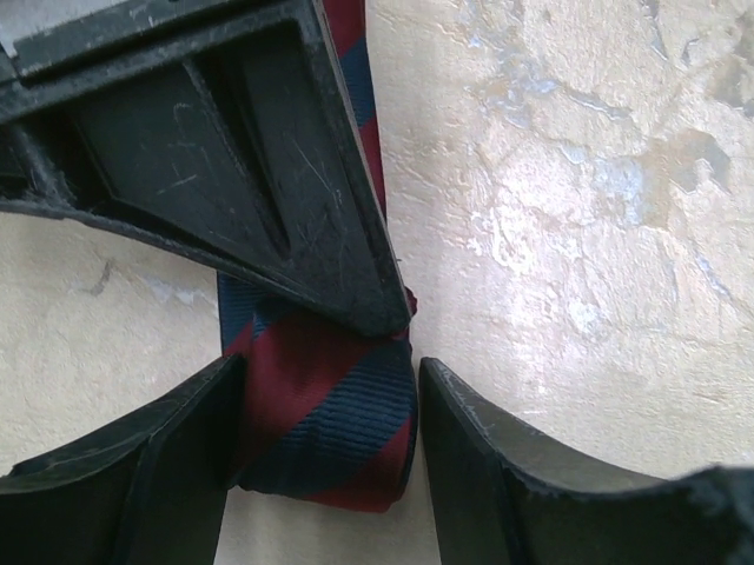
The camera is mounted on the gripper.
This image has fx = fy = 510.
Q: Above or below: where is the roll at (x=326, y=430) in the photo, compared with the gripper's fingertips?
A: below
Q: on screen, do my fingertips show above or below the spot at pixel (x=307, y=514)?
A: above
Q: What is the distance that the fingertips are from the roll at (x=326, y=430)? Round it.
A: ~0.03 m
